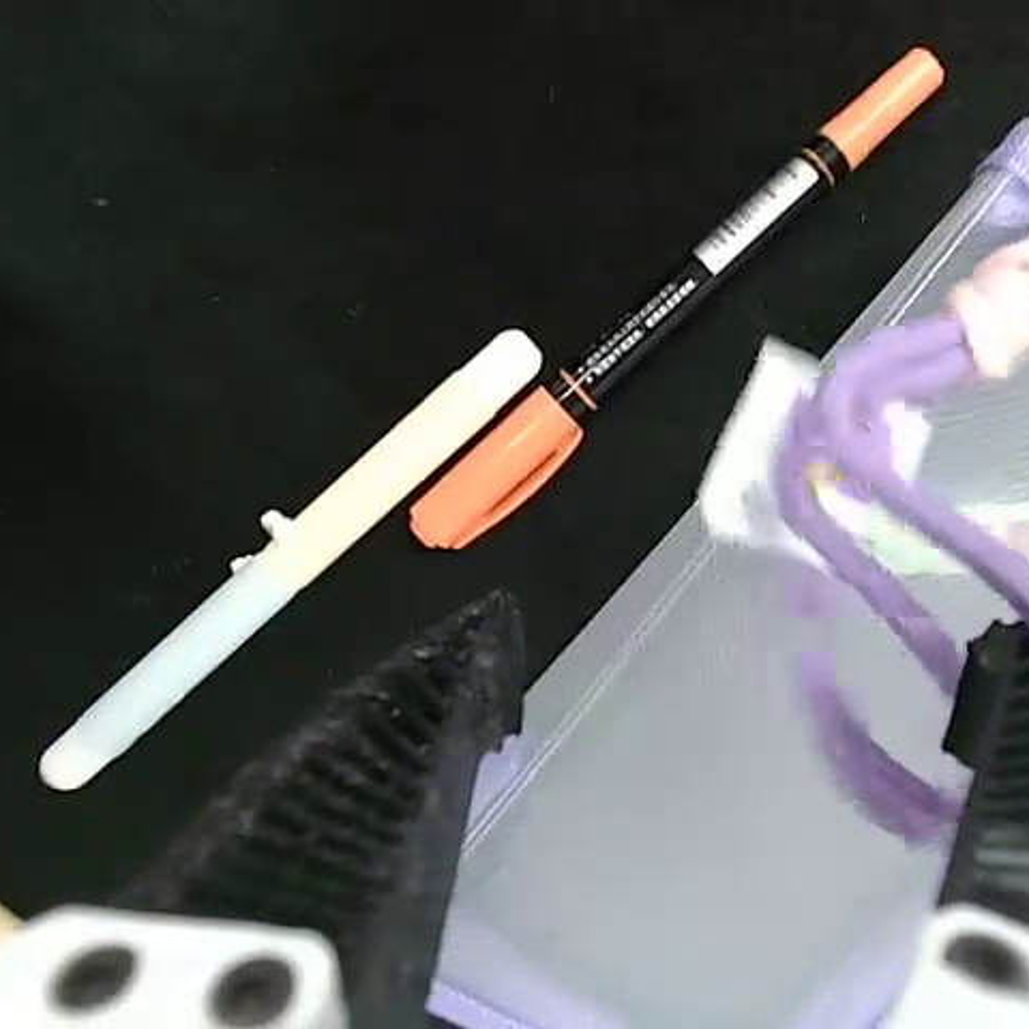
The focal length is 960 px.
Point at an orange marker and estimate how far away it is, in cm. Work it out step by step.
Position in the image: (526, 449)
Opposite edges: (428, 543), (932, 56)
Size in pixels = sqrt((932 - 428)^2 + (543 - 56)^2) = 701 px
True size: about 13.7 cm
Depth = focal length * true size / size in pixels = 960 * 13.7 / 701 = 18.8 cm
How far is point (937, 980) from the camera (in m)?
0.073
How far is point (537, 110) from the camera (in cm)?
18.8
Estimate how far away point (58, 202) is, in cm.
18.5
